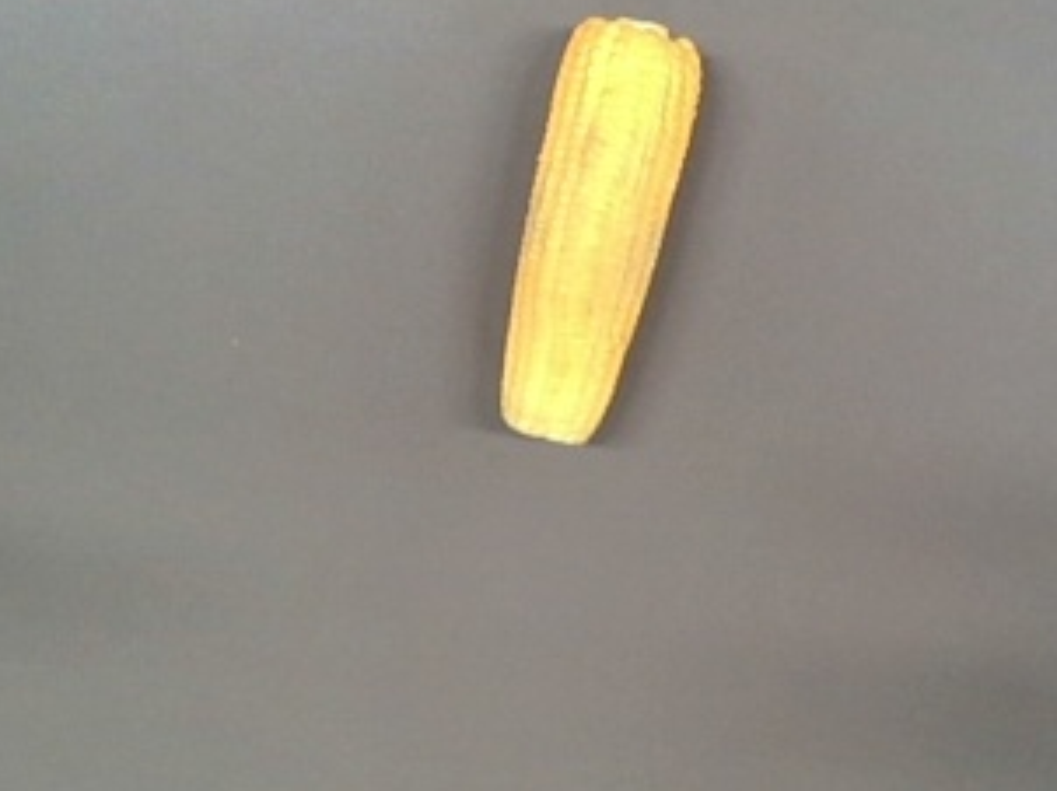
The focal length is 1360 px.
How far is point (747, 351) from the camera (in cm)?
53.2
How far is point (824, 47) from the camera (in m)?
0.51
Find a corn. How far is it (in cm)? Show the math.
Location: (624, 99)
Edge pixels: (542, 435), (644, 24)
Span in the image = √((644 - 542)² + (435 - 24)²) = 423 px
Real span ≈ 15.2 cm
Distance from the camera = focal length × real span / span in the image = 1360 × 15.2 / 423 = 48.9 cm
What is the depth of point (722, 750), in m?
0.57
